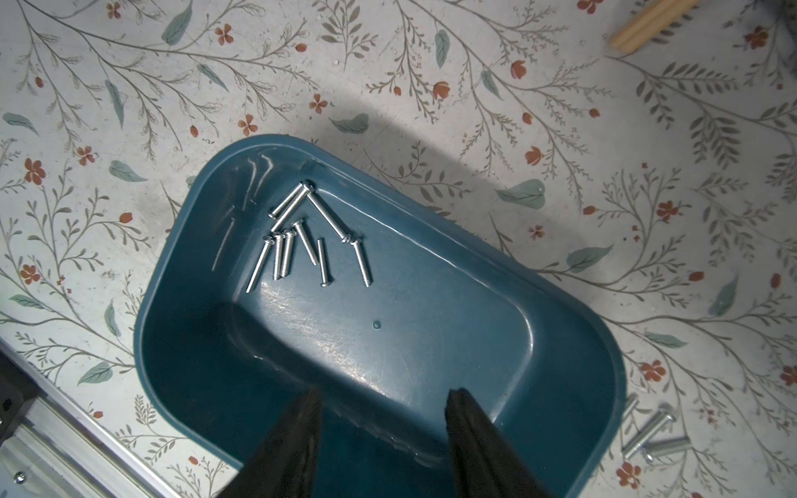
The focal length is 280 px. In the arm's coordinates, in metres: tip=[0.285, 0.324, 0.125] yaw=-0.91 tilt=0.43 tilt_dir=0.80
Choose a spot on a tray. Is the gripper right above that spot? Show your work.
Tray: at (458, 318)
Spot straight below the gripper: (399, 312)
Error right in the image ≈ 0.043 m
Error up in the image ≈ -0.004 m
Image right, in the arm's axes = (cos(yaw), sin(yaw)) = (cos(-0.91), sin(-0.91)) = (0.614, -0.790)
Image up, in the arm's axes = (-sin(yaw), cos(yaw)) = (0.790, 0.614)
Move = error right × image right + error up × image up = 0.043 × (0.614, -0.790) + (-0.004) × (0.790, 0.614) = (0.023, -0.036) m
Goal = tip + move = (0.285, 0.324) + (0.023, -0.036) = (0.308, 0.288) m
Distance to move = √(0.023² + (-0.036)²) = 0.043 m
Lined up (within 0.02 m)? 0.043 ≥ 0.02, so no
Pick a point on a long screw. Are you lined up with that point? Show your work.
Long screw: at (300, 222)
Spot straight below the gripper: (399, 312)
Error right in the image ≈ -0.072 m
Error up in the image ≈ 0.061 m
Image right, in the arm's axes = (cos(yaw), sin(yaw)) = (cos(-0.91), sin(-0.91)) = (0.614, -0.790)
Image up, in the arm's axes = (-sin(yaw), cos(yaw)) = (0.790, 0.614)
Move = error right × image right + error up × image up = -0.072 × (0.614, -0.790) + 0.061 × (0.790, 0.614) = (0.004, 0.094) m
Goal = tip + move = (0.285, 0.324) + (0.004, 0.094) = (0.289, 0.418) m
Distance to move = √(0.004² + 0.094²) = 0.094 m
Lined up (within 0.02 m)? 0.094 ≥ 0.02, so no
